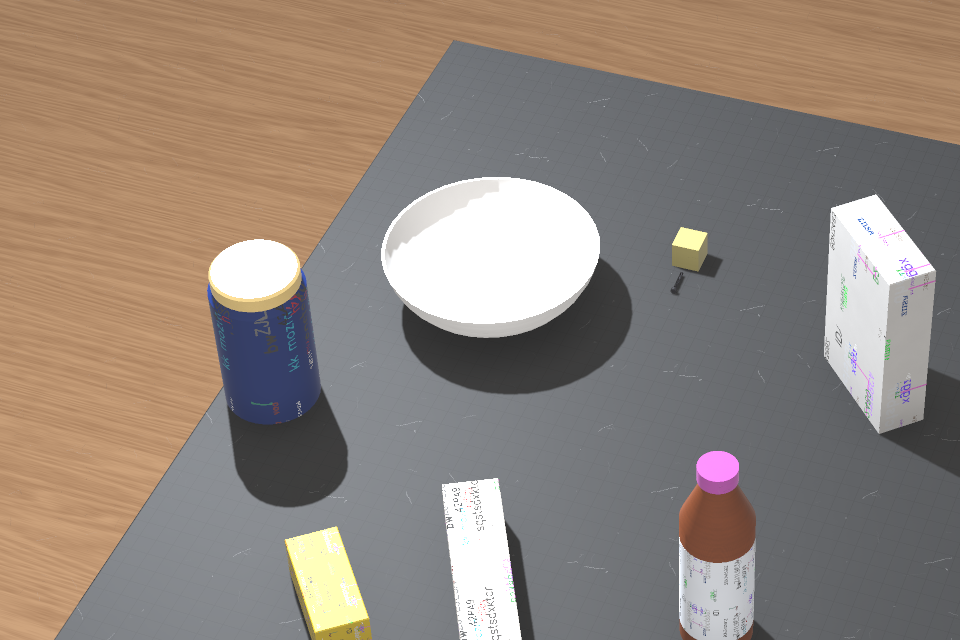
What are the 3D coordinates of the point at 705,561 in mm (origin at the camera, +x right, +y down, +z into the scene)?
(162, 174, 1855)

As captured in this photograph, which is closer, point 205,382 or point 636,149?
point 636,149

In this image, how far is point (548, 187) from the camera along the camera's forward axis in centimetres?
224.2

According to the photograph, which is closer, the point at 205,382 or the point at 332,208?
the point at 205,382

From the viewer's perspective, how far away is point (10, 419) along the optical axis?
349.3cm

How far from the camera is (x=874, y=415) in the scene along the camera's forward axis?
2.078 metres

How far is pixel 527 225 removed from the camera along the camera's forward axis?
225.8cm

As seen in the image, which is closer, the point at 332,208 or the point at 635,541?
the point at 635,541

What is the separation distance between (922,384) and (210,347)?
1678 millimetres

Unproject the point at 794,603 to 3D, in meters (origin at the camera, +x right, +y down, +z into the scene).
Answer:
(0.239, 0.215, 1.959)

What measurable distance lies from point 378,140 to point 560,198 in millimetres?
1667

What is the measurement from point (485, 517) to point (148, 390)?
160.3cm

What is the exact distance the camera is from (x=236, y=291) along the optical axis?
2037 mm

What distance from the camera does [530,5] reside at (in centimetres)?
410.3

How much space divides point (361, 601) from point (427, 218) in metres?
0.435

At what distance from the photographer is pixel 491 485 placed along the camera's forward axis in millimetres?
2007

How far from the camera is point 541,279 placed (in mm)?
2231

